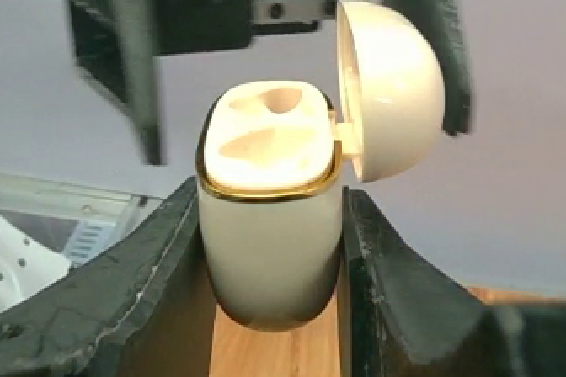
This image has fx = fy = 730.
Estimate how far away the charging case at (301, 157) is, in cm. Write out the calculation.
Actual size ≈ 5.3 cm
Endpoints: (214, 288), (398, 14)
Apparent size = √((398 − 214)² + (288 − 14)²) = 330 px
Depth = focal length × actual size ÷ apparent size = 730 × 5.3 ÷ 330 = 11.7 cm
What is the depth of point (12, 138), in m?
0.80
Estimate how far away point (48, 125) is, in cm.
78.6
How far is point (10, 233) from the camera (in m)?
0.47
